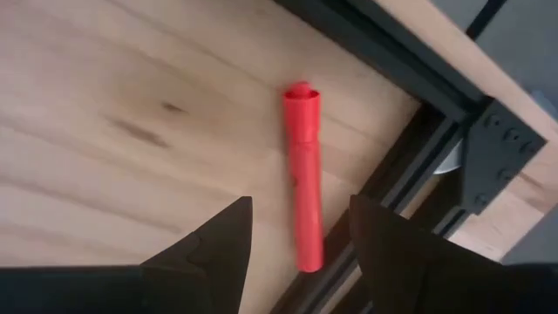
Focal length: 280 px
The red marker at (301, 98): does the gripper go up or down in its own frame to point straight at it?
up
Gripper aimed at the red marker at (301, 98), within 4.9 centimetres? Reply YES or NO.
YES
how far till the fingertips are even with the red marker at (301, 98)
about 4.2 centimetres
